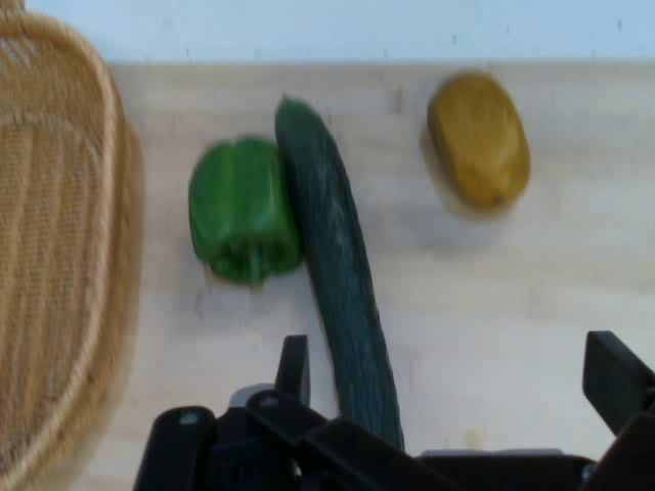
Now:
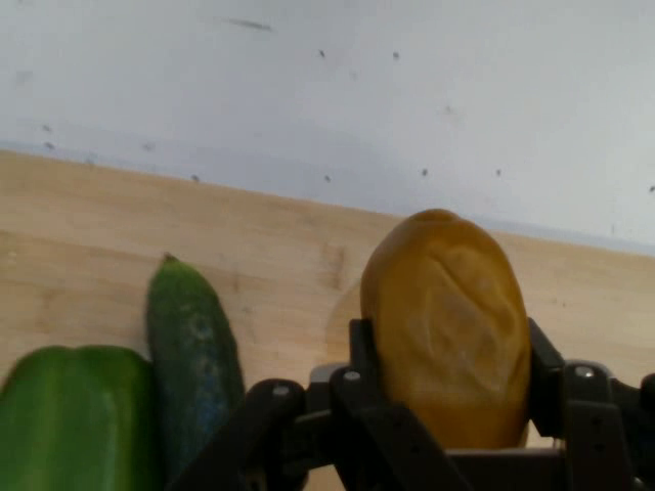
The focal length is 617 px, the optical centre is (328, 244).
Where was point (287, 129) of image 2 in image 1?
[352, 25]
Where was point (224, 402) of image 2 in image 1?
[333, 167]
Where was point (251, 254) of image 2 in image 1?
[337, 101]
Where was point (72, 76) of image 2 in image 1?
[199, 14]
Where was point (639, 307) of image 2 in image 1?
[614, 95]
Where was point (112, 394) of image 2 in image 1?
[265, 157]
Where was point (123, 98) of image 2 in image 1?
[236, 23]
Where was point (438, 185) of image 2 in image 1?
[465, 45]
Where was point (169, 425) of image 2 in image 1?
[300, 183]
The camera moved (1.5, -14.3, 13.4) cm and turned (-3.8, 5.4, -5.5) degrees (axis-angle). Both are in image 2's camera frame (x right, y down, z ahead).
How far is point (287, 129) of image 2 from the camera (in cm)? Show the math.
Match in image 1: (352, 25)
Lens distortion: small
Corrected for the turn = (352, 25) rotated by (3.8, -5.4, 5.5) degrees = (317, -21)
Parallax in y = -21 − 129 = -150 px
Pixels from centre = -21 − 244 = -265 px
Depth = (focal length × move down − pixels from centre × move ahead) / parallax = (617 × (-14.3) − (-265) × 13.4) / (-150) = (-8823.1 − (-3551)) / (-150) = -5272.1 / (-150) = 35.1 cm
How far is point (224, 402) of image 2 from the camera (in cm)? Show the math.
Match in image 1: (333, 167)
Lens distortion: small
Corrected for the turn = (333, 167) rotated by (3.8, -5.4, 5.5) degrees = (284, 123)
Parallax in y = 123 − 402 = -279 px
Pixels from centre = 123 − 244 = -121 px
Depth = (focal length × move down − pixels from centre × move ahead) / parallax = (617 × (-14.3) − (-121) × 13.4) / (-279) = (-8823.1 − (-1621.4)) / (-279) = -7201.7 / (-279) = 25.8 cm
